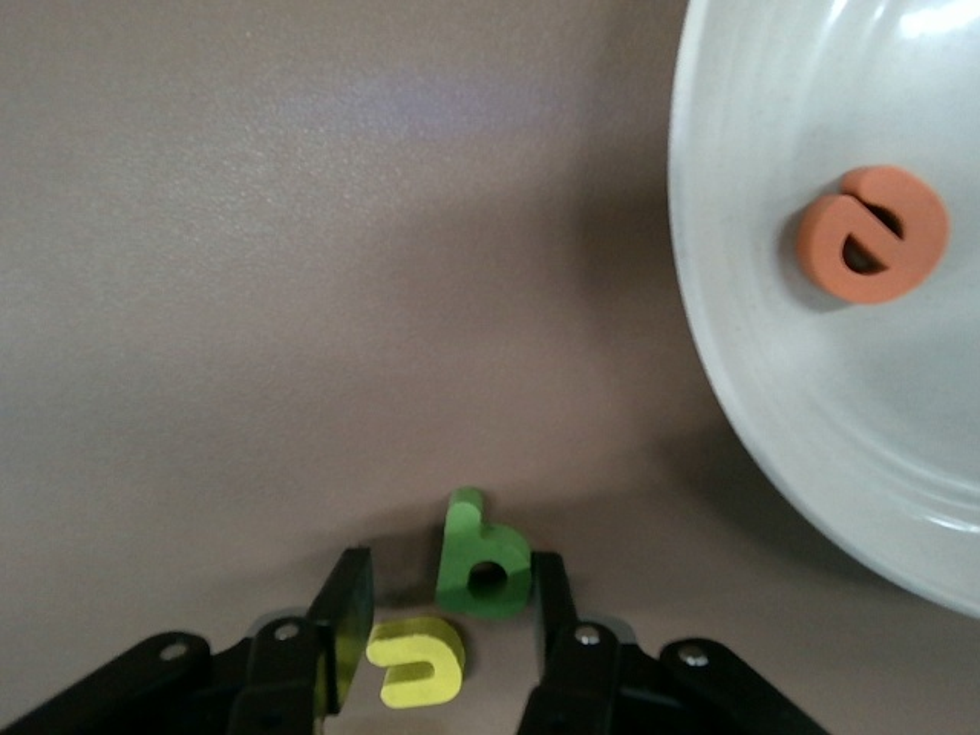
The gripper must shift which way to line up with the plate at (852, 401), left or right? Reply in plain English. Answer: Easy: right.
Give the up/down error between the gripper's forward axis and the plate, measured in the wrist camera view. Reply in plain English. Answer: Nudge it 6 centimetres up.
